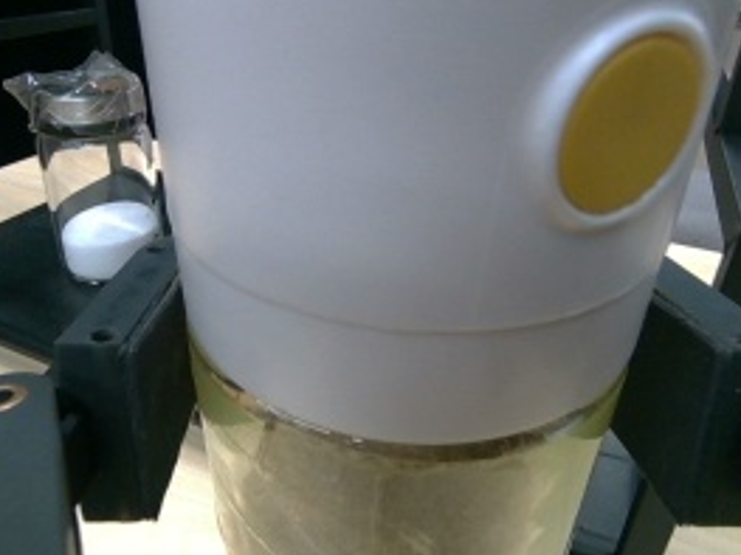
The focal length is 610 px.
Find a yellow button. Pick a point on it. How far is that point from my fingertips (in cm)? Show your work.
Where the fingertips would meet: pixel (382, 267), depth ≈ 11.2 cm
Yellow button: pixel (635, 108), depth ≈ 3.8 cm
Forward = object depth − fingertip depth = 3.8 − 11.2 = -7.4 cm
Right of the fingertips ≈ 1.0 cm
Down from the fingertips ≈ -1.4 cm
Total distance = √(forward² + right² + down²) = √((-7.4)² + 1.0² + (-1.4)²) = 7.6 cm
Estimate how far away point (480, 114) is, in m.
0.037
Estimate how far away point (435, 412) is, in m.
0.052
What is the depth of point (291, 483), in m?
0.062
